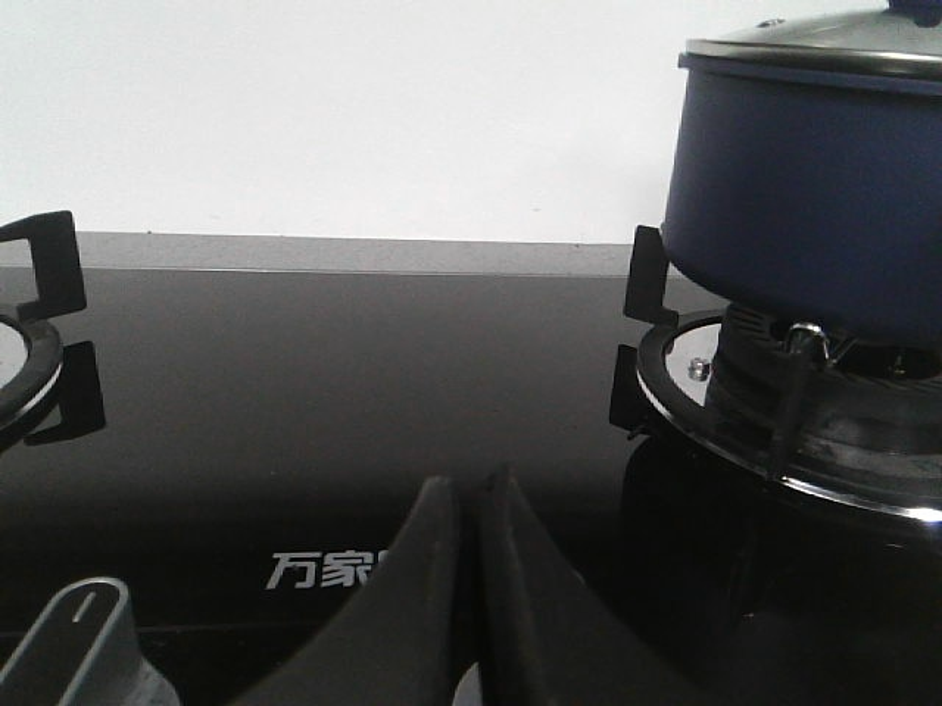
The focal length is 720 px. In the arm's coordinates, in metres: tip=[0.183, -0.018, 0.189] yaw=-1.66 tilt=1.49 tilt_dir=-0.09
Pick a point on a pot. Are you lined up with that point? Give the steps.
Pot: pixel (810, 193)
Where the gripper would land if lowered straight down: below the image
Gap right in the image: about 0.111 m
Gap up in the image: about 0.142 m
Image right, in the arm's axes = (cos(yaw), sin(yaw)) = (cos(-1.66), sin(-1.66)) = (-0.089, -0.996)
Image up, in the arm's axes = (-sin(yaw), cos(yaw)) = (0.996, -0.089)
Move = gap right * image right + gap up * image up = 0.111 * (-0.089, -0.996) + 0.142 * (0.996, -0.089) = (0.132, -0.123) m
Target = tip + move = (0.183, -0.018) + (0.132, -0.123) = (0.315, -0.141) m
Length of the move = sqrt(0.132^2 + (-0.123)^2) = 0.180 m
Lined up (within 0.02 m)? 0.180 >= 0.02, so no
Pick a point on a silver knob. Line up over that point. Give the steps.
Silver knob: pixel (66, 647)
Where the gripper would land if lowered straight down: below the image
Gap right in the image: about -0.084 m
Gap up in the image: about 0.023 m
Image right, in the arm's axes = (cos(yaw), sin(yaw)) = (cos(-1.66), sin(-1.66)) = (-0.089, -0.996)
Image up, in the arm's axes = (-sin(yaw), cos(yaw)) = (0.996, -0.089)
Move = gap right * image right + gap up * image up = -0.084 * (-0.089, -0.996) + 0.023 * (0.996, -0.089) = (0.030, 0.082) m
Target = tip + move = (0.183, -0.018) + (0.030, 0.082) = (0.213, 0.064) m
Length of the move = sqrt(0.030^2 + 0.082^2) = 0.087 m
Lined up before the move (within 0.02 m)? 0.087 >= 0.02, so no
